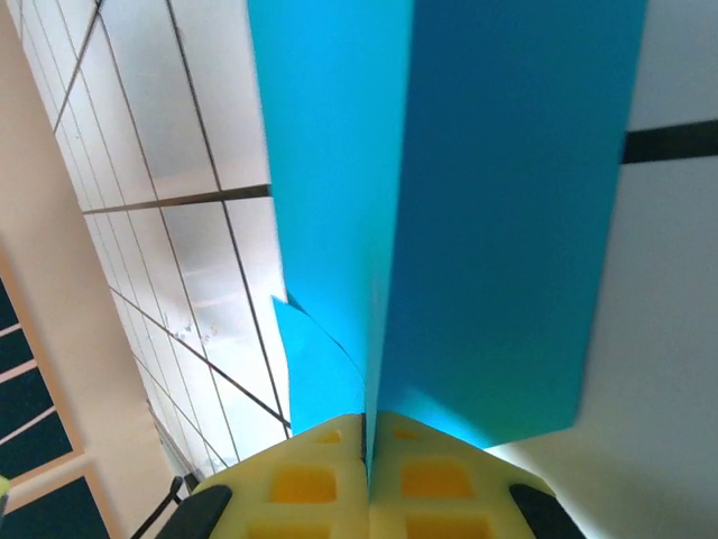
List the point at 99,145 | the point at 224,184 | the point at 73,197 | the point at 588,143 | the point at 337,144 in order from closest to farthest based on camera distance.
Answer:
the point at 588,143 → the point at 337,144 → the point at 224,184 → the point at 99,145 → the point at 73,197

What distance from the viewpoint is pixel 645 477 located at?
0.224ft

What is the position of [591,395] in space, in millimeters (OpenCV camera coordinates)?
(38, 20, 71)

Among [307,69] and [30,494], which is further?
[30,494]

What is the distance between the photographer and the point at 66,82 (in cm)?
36.1

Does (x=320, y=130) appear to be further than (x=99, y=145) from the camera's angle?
No

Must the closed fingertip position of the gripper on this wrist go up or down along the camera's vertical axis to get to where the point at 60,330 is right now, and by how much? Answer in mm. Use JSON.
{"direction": "down", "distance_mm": 43}

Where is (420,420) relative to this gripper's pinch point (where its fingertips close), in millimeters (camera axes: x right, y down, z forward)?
(11, -4, 0)

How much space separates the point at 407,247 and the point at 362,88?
3.2 centimetres

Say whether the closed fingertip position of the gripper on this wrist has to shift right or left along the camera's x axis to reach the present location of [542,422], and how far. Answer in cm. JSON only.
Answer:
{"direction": "right", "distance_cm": 3.1}

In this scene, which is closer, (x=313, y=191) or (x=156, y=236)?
(x=313, y=191)

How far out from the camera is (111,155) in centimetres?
31.0

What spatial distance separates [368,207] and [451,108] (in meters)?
0.034

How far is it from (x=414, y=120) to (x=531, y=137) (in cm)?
1.8

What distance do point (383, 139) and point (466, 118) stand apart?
2.3 centimetres

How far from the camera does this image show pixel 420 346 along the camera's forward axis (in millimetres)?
86

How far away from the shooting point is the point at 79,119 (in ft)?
1.225

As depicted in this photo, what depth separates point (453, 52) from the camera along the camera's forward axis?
0.062 m

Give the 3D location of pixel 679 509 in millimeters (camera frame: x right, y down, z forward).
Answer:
(48, 35, 66)

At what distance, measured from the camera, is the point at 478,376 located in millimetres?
82

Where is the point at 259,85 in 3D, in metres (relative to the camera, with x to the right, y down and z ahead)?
(-0.026, -0.050, 0.118)

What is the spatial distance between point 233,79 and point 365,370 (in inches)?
3.67

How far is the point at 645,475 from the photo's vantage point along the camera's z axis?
68 mm

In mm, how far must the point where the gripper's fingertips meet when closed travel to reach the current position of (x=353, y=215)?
48

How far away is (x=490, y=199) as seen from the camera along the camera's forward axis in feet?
0.221

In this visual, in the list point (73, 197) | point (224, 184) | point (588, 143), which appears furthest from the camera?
point (73, 197)
